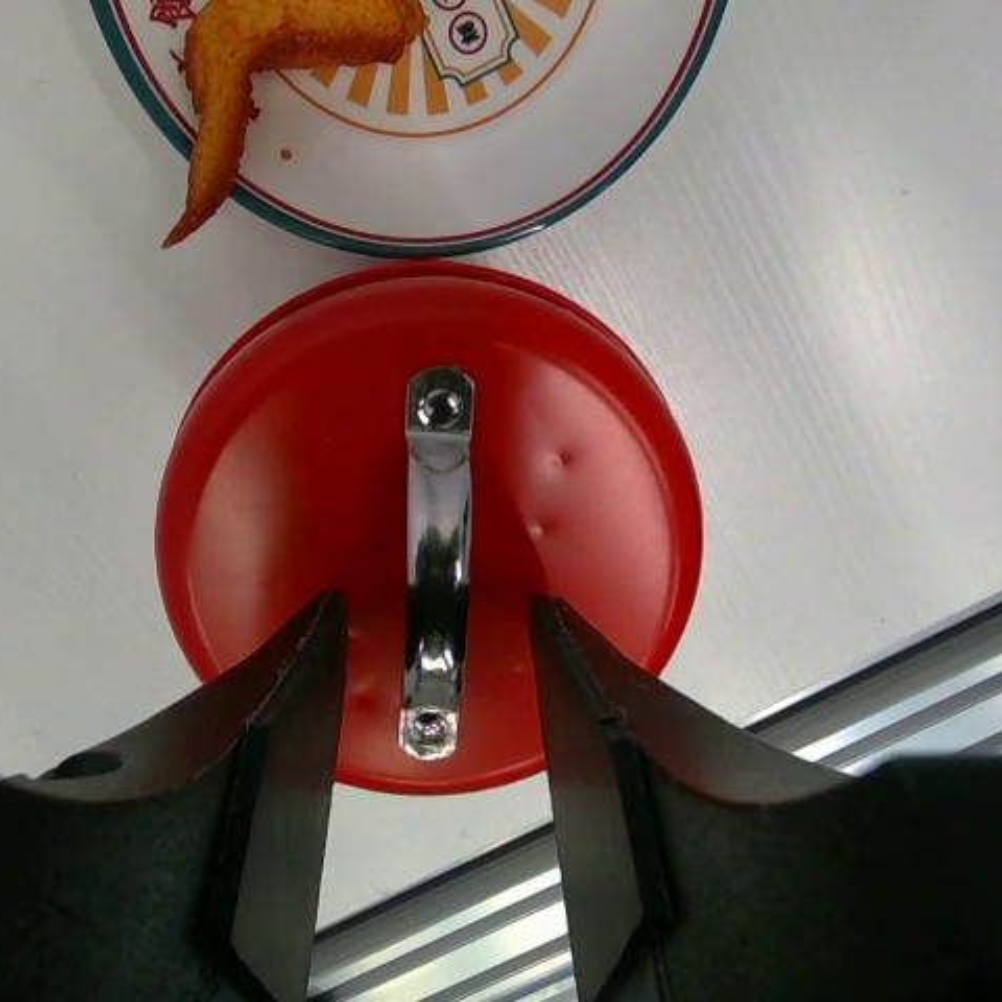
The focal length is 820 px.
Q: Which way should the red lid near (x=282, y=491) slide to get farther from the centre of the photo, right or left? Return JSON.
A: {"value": "left"}
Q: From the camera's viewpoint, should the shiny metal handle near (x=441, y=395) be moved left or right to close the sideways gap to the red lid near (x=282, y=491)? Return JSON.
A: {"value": "left"}
